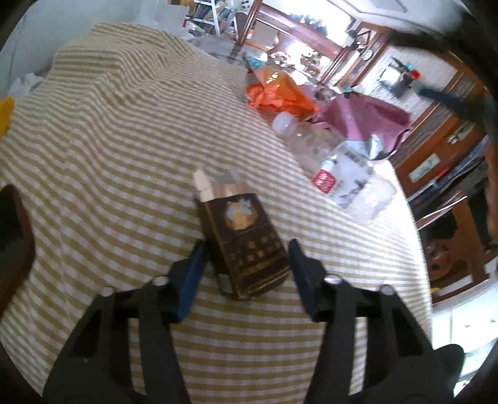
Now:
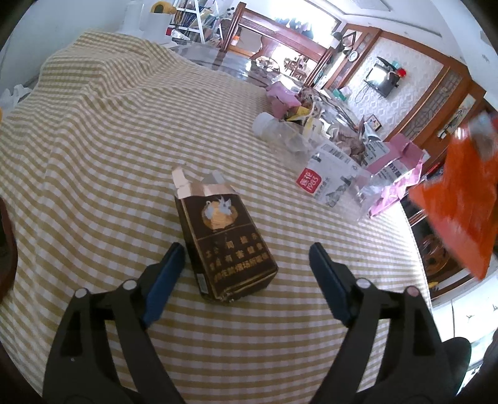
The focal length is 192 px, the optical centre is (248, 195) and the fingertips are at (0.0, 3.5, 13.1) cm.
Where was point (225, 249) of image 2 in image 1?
[247, 249]
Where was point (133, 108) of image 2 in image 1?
[151, 101]
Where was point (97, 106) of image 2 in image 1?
[114, 97]
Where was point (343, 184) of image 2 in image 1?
[356, 187]
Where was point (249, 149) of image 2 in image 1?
[267, 146]
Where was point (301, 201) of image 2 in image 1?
[316, 201]
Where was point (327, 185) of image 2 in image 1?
[341, 187]
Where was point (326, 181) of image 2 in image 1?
[341, 184]
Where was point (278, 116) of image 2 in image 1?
[295, 115]
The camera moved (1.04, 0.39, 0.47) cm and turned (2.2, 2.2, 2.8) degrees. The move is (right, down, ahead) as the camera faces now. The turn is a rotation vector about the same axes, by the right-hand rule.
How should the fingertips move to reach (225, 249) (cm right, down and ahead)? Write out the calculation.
In image 1: (247, 249)
Lens distortion: too large to triangulate
Depth ~ 9.8 cm
Right of the camera ~ -1.2 cm
Down from the camera ~ 2.9 cm
From the fingertips = (right, down, depth) - fingertips = (-1.2, 2.9, 9.8) - (0.0, 3.5, 13.1) = (-1.2, -0.6, -3.3) cm
Between the fingers? maybe
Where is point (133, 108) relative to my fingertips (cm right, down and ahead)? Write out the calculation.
In image 1: (151, 101)
Lens distortion: too large to triangulate
Depth ~ 17.7 cm
Right of the camera ~ -13.4 cm
Down from the camera ~ -10.0 cm
From the fingertips = (right, down, depth) - fingertips = (-13.4, -10.0, 17.7) - (0.0, 3.5, 13.1) = (-13.4, -13.5, 4.6) cm
Between the fingers? no
